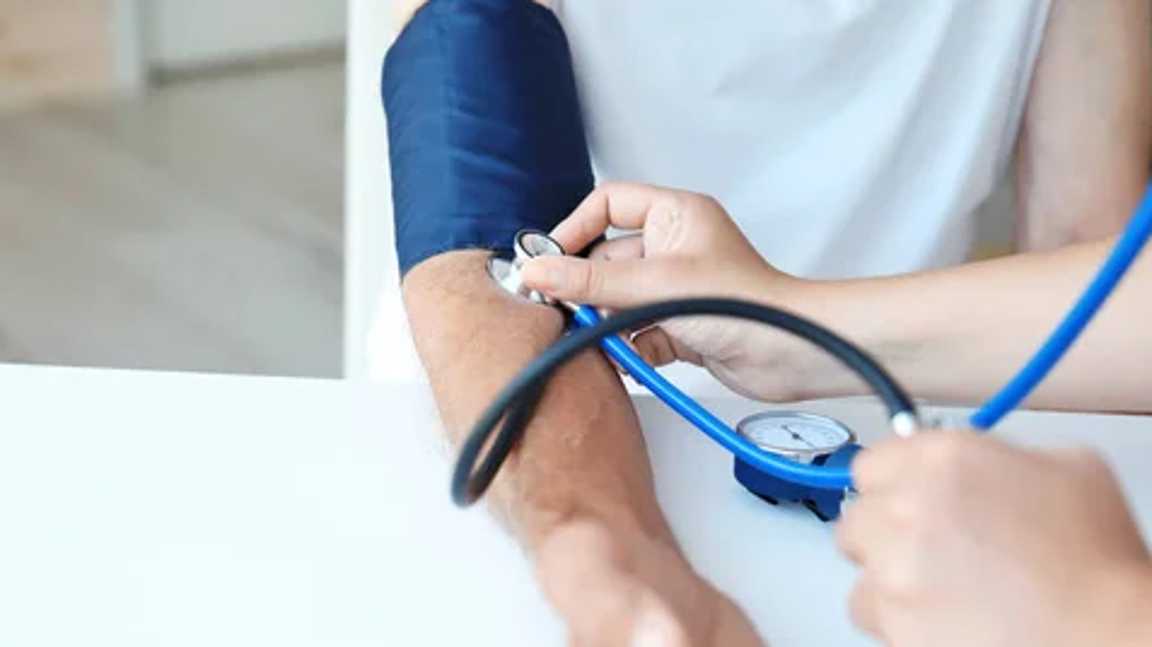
The estimated length of the pressure gauge dial at (795, 433) is 5 centimetres.
